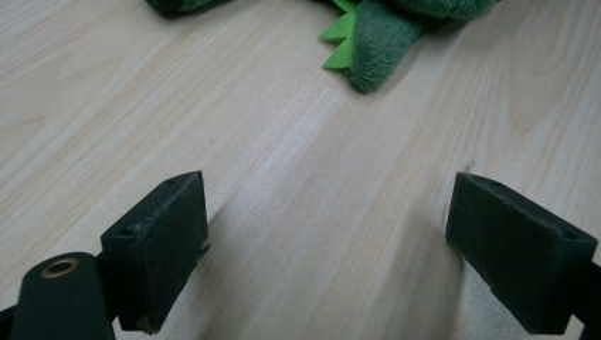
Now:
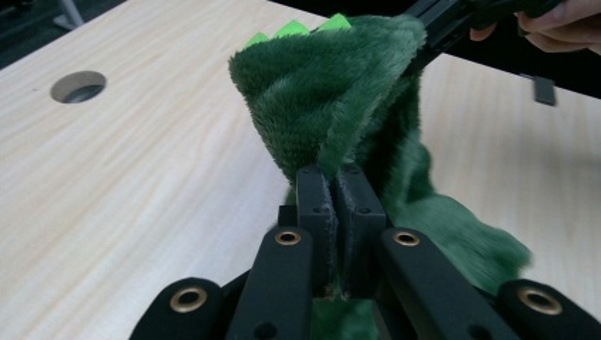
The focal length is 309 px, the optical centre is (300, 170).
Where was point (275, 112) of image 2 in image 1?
moved
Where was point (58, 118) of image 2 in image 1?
out of view
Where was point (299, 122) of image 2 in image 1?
moved
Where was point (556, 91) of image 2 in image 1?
out of view
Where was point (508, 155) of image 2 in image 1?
out of view
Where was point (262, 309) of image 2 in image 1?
on the gripper
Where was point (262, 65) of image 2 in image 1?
moved
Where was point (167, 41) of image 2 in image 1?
out of view
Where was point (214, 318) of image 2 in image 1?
on the gripper
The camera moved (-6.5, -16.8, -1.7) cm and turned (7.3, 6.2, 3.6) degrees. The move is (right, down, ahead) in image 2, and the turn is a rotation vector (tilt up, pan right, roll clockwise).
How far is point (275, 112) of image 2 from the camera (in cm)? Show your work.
Match in image 1: it moved, so can't triangulate
Depth by eye ≈ 11.1 cm
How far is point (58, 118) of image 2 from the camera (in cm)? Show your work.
Match in image 1: out of view, so can't triangulate
Depth by eye ≈ 27.4 cm
